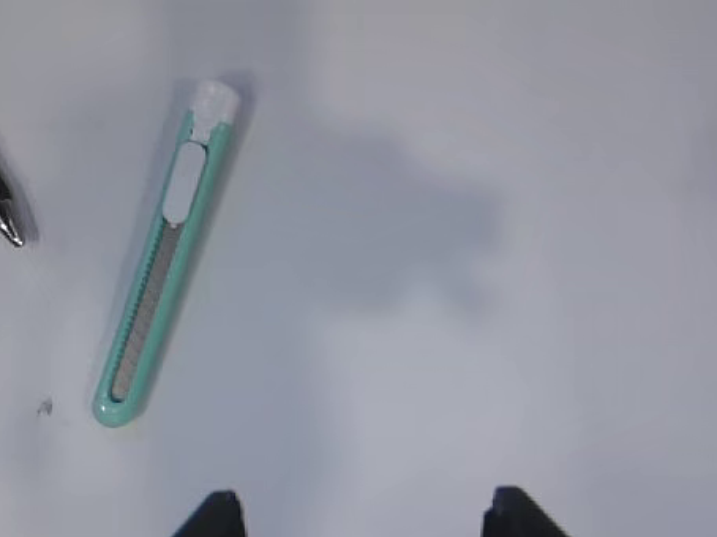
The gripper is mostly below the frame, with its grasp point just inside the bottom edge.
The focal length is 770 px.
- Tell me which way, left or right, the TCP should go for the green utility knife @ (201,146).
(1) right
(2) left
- 2
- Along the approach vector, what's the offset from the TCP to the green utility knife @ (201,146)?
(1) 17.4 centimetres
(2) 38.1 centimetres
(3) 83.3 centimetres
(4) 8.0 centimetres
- 1
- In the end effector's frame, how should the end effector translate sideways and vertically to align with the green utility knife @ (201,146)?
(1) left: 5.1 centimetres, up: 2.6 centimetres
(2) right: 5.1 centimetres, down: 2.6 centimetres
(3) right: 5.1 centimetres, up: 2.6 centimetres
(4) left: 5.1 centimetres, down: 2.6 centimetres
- 1
